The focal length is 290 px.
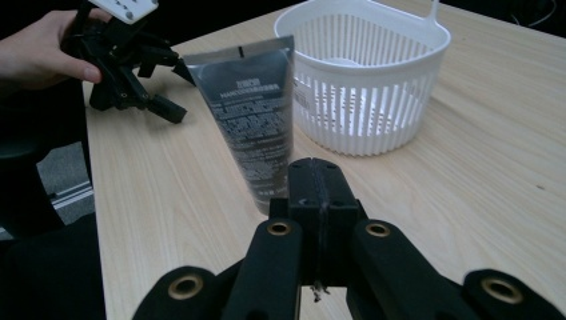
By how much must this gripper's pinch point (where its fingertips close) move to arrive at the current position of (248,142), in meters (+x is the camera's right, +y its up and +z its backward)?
(-0.031, 0.018, -0.080)

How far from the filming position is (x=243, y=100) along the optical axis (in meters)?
0.176

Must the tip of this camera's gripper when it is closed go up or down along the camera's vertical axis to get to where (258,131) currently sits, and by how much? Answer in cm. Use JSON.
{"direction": "up", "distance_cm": 2.5}

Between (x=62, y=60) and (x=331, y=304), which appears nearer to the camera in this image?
(x=331, y=304)

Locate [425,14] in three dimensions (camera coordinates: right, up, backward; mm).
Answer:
(241, 247, -487)

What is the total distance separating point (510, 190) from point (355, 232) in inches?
9.54

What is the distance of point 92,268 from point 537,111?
0.494m

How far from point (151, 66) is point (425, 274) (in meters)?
0.410

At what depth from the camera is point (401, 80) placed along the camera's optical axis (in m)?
0.214

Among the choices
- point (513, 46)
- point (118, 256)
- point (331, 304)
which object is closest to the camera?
point (331, 304)

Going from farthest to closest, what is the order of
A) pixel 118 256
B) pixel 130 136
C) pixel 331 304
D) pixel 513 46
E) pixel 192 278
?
pixel 513 46 > pixel 130 136 > pixel 118 256 > pixel 331 304 > pixel 192 278

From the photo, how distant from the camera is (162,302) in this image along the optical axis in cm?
5.2

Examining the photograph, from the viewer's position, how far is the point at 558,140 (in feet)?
0.886

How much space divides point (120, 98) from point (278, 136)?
0.210 m

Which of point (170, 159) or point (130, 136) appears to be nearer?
point (170, 159)

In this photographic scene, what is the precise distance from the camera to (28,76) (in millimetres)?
316

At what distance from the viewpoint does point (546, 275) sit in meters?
0.193

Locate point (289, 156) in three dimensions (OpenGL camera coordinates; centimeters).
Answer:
(0.5, 0.2, -21.3)

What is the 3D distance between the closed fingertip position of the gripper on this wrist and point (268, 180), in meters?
0.105

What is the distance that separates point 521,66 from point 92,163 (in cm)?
52.3

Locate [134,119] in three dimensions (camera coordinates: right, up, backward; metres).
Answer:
(-0.192, 0.052, -0.373)

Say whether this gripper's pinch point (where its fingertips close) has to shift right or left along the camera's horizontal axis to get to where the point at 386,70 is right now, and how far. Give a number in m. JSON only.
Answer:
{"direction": "right", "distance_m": 0.065}

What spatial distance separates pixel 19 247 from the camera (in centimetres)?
33.5

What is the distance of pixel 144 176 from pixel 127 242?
7.5 centimetres

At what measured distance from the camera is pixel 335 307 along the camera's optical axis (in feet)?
0.639

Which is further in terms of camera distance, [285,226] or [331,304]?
[331,304]

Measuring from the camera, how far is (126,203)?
27.7cm
